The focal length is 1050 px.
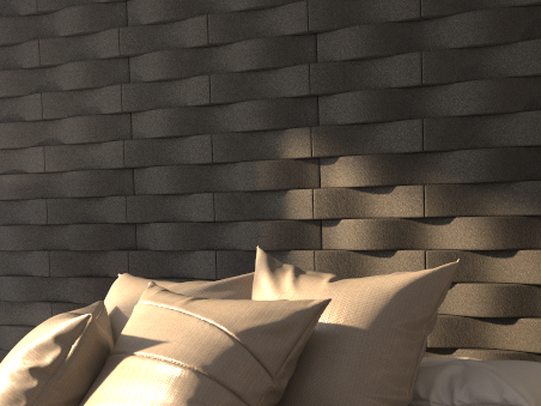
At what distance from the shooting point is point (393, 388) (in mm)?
2563

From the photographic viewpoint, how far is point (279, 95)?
11.5ft

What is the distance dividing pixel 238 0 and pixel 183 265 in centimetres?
93

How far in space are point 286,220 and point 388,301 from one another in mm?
914

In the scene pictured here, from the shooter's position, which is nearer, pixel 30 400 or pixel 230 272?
pixel 30 400

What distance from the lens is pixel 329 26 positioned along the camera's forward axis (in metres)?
3.38

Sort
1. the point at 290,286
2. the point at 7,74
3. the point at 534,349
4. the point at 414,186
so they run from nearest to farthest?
the point at 290,286, the point at 534,349, the point at 414,186, the point at 7,74

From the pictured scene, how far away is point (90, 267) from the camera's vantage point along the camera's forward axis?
402 centimetres

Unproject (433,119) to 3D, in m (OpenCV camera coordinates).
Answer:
(0.49, -0.25, 3.17)

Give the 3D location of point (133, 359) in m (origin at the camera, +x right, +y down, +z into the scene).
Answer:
(-0.33, 0.38, 2.55)

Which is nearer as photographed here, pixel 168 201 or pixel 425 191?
pixel 425 191

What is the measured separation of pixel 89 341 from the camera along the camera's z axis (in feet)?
8.52

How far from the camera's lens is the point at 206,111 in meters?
3.70

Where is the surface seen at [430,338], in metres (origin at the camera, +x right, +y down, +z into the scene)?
(0.49, 0.41, 3.17)

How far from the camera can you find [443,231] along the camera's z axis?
3185 millimetres

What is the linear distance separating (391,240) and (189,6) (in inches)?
43.9

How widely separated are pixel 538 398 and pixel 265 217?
1273mm

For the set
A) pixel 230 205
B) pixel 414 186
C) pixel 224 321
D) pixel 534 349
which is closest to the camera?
pixel 224 321

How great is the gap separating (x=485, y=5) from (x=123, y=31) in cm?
137

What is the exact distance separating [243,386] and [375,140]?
114 cm

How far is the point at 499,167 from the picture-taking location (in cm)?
304

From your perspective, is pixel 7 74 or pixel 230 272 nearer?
pixel 230 272

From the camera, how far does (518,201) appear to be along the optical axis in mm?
3030
